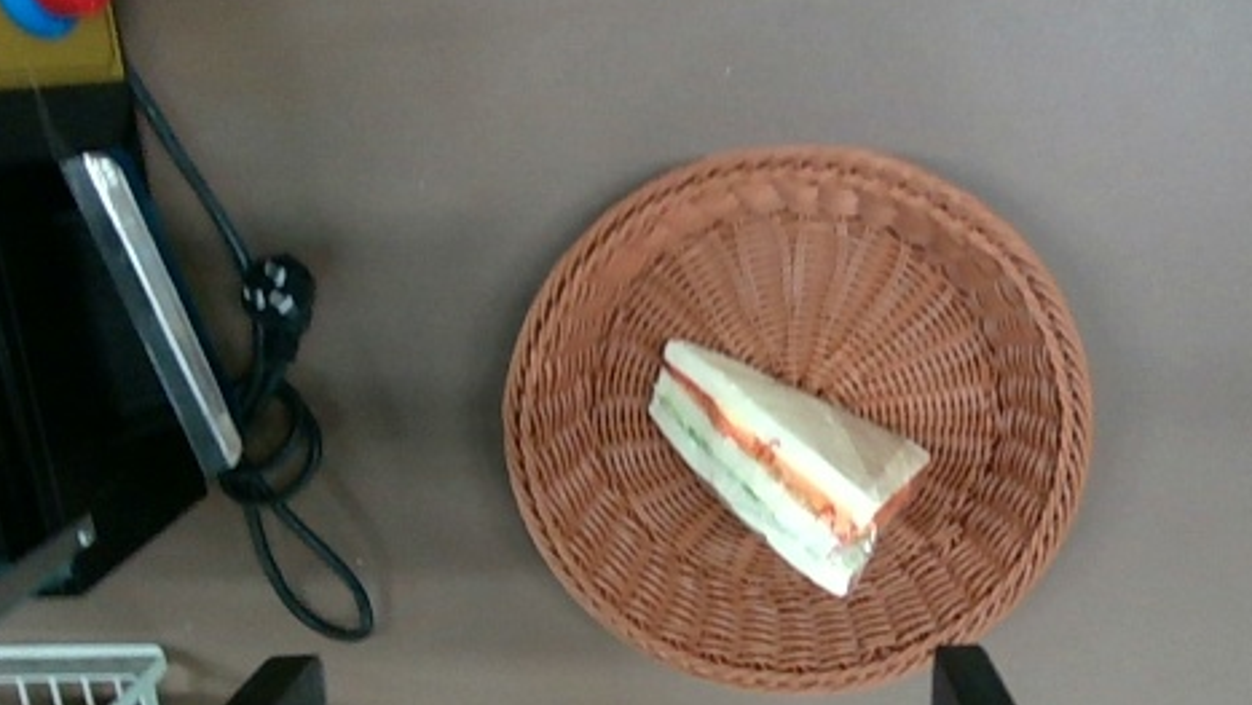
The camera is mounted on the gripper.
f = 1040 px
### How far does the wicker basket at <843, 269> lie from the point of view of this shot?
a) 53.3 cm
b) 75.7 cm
a) 53.3 cm

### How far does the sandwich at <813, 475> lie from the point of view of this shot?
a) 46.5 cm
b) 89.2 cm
a) 46.5 cm

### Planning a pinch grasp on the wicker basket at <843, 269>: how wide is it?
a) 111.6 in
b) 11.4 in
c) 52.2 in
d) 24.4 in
b) 11.4 in

